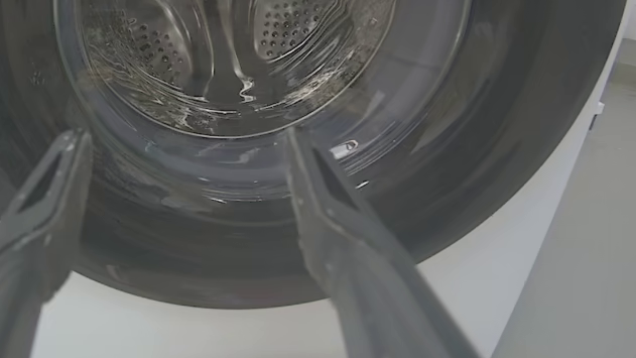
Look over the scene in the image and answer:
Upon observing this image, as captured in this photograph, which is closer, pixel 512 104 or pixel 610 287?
pixel 512 104

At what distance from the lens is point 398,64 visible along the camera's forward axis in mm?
448

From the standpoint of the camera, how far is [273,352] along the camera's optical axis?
1.844 feet

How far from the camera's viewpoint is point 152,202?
38.9 centimetres

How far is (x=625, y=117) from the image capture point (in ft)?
4.705

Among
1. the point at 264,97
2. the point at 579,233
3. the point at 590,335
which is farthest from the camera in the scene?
the point at 579,233

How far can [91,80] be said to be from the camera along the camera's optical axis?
0.355 meters

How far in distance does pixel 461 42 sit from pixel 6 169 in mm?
354

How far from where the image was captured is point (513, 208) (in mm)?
533

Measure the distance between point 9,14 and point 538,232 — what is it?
1.727 feet

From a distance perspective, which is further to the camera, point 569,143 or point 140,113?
point 569,143

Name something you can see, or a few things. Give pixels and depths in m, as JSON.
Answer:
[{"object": "door", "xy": [543, 15], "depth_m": 0.378}]

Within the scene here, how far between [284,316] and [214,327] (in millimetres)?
73

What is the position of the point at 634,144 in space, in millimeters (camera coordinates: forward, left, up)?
(1319, -719, 86)

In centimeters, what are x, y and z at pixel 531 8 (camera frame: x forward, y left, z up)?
(37.6, -14.8, 12.1)

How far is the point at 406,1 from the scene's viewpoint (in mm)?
422

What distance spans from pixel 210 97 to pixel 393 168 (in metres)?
0.168

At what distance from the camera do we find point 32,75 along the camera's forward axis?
31.3 cm
